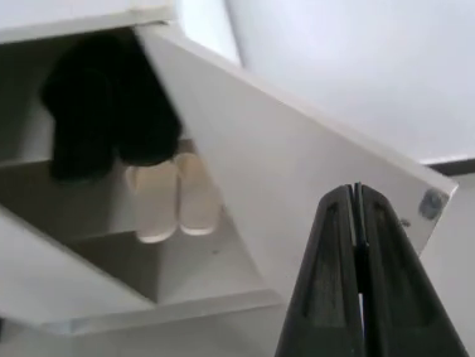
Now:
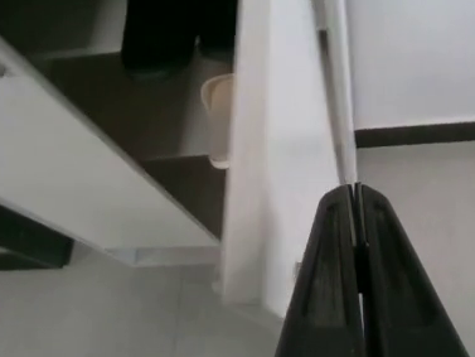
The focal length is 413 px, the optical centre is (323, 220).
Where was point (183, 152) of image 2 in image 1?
[112, 228]
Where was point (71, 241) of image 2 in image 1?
out of view
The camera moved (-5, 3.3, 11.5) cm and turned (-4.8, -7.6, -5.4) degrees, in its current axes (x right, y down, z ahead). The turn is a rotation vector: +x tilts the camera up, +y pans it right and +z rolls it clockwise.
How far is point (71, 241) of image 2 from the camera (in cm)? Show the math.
Same point in image 1: out of view, so can't triangulate
Estimated depth ≈ 104.4 cm
